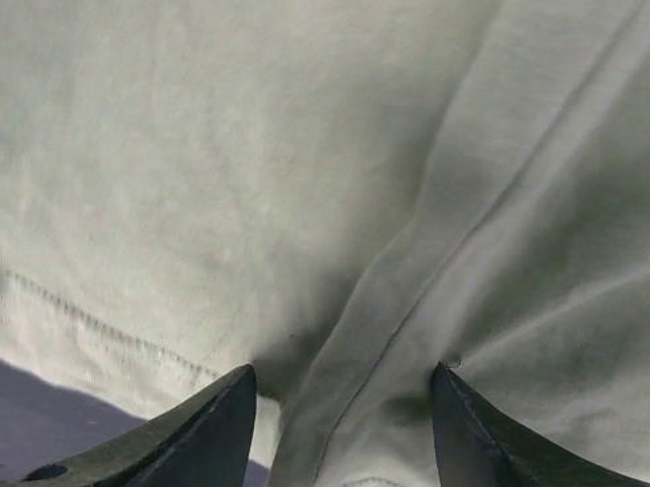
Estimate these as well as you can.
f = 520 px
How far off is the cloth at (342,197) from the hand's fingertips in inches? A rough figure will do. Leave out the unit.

2

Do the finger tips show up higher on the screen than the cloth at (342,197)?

no

